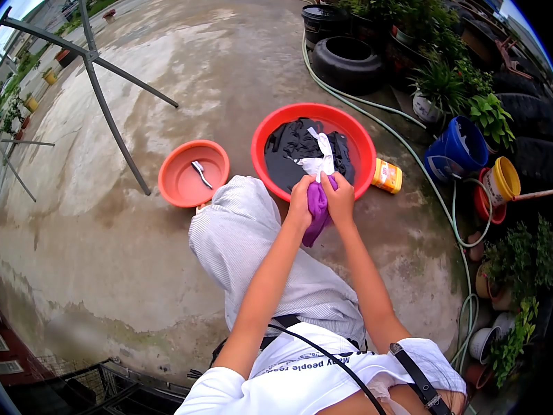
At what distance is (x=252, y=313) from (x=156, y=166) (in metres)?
1.109

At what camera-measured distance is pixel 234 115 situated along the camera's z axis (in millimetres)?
1221

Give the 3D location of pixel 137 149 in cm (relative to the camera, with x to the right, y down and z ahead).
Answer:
(-93.3, -39.2, 117.6)

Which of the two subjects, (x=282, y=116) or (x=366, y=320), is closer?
(x=366, y=320)

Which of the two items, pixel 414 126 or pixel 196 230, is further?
pixel 414 126

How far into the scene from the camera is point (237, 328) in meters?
0.320

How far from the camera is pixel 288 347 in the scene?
14.26 inches

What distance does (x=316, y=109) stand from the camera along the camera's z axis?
40.40 inches

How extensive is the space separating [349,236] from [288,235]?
0.397 ft

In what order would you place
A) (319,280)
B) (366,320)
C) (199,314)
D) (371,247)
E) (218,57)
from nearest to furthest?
1. (366,320)
2. (319,280)
3. (199,314)
4. (371,247)
5. (218,57)

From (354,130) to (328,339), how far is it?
93.1 cm

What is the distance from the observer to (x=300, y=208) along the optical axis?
0.408 meters

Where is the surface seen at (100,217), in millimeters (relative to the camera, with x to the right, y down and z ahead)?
(-1115, 68, 1014)

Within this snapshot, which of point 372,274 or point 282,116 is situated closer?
point 372,274

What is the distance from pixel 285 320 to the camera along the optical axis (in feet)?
1.322

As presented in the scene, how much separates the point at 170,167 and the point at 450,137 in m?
1.491

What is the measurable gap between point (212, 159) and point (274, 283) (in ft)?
2.759

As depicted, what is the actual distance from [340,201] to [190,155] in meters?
0.901

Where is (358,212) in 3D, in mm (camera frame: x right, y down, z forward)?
(407, 28, 1005)

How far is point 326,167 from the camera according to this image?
0.982 metres

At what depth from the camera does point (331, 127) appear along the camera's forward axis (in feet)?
3.484

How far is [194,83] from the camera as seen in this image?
1334mm

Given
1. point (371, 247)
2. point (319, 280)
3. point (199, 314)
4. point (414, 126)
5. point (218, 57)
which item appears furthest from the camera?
point (218, 57)
